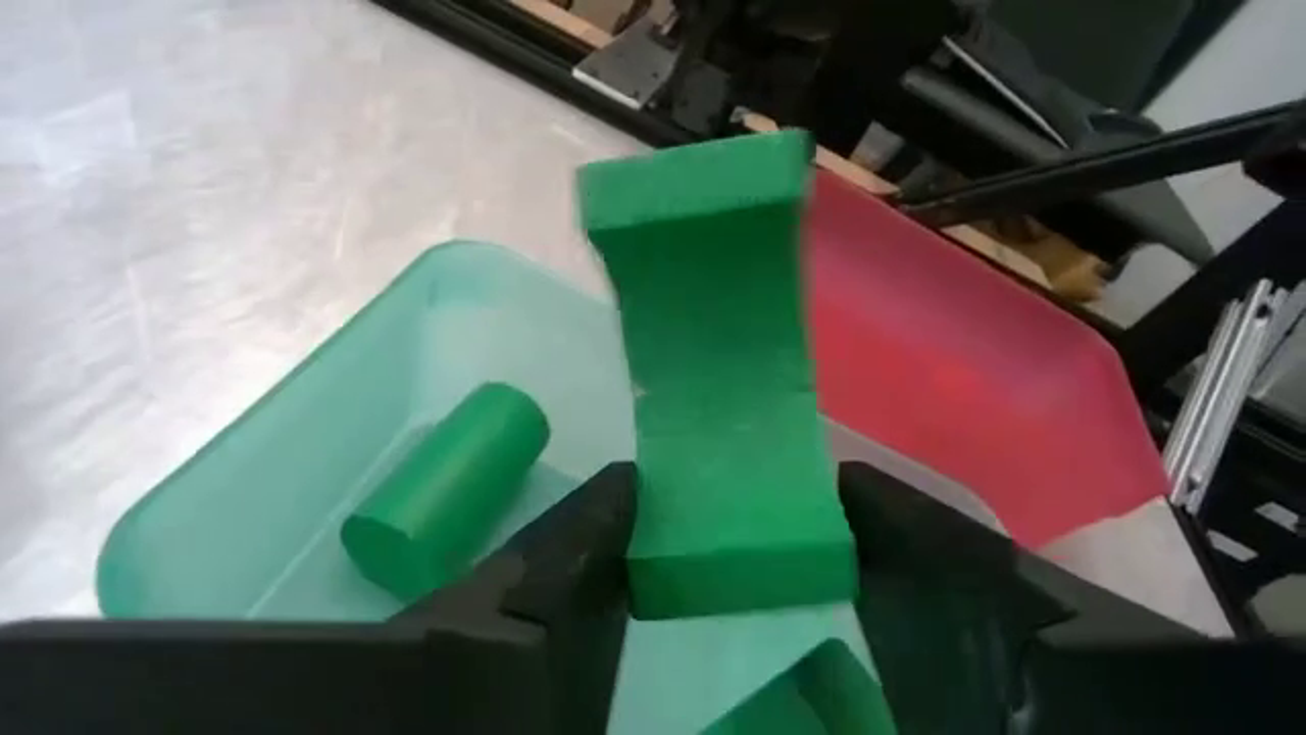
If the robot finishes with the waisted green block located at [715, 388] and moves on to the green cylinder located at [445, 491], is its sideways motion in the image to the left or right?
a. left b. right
a

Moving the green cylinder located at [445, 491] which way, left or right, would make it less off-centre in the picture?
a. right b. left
a

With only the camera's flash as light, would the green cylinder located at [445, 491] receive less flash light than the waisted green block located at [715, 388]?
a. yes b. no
a

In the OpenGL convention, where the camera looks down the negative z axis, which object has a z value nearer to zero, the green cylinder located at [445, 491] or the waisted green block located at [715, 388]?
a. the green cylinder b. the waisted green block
b

